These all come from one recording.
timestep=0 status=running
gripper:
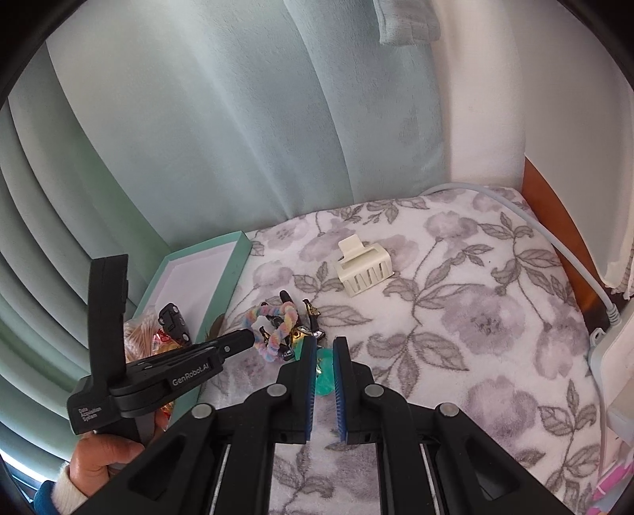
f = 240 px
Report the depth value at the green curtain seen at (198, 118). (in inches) 9 inches
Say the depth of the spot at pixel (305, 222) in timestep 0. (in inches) 13 inches
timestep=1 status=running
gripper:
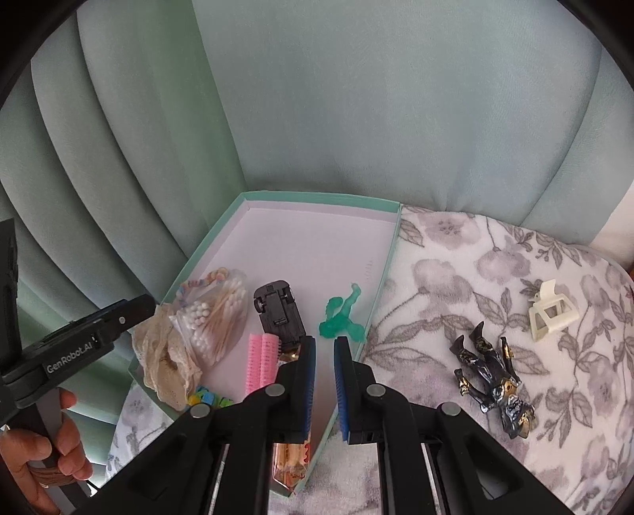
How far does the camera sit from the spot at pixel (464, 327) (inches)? 7 inches
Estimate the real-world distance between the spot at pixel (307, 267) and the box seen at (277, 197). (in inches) 5 inches
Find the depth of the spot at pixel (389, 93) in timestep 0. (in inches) 7 inches
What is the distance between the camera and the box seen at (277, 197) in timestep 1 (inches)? 13 inches
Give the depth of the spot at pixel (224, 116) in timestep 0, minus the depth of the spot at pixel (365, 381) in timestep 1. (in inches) 6 inches
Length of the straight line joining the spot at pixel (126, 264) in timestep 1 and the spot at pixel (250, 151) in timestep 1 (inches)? 8 inches
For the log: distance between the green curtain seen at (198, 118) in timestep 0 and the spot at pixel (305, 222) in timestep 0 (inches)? 8 inches
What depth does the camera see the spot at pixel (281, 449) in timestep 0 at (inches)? 7 inches
